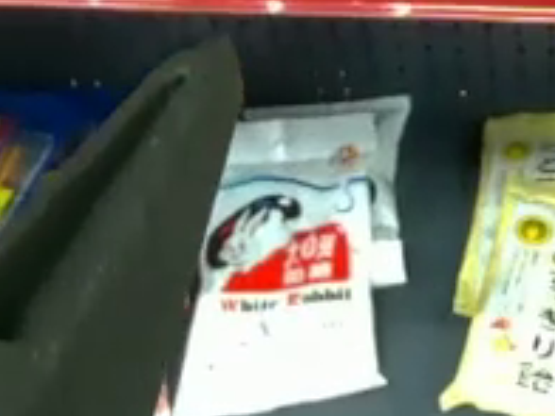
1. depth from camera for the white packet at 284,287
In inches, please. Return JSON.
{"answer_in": 26.5}
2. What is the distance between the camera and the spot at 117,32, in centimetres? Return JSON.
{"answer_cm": 81.0}
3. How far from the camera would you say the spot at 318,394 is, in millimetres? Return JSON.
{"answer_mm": 646}
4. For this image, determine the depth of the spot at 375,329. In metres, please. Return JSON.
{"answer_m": 0.671}
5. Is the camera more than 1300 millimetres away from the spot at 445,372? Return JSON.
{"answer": false}
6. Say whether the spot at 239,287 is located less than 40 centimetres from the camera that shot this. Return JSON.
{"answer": false}
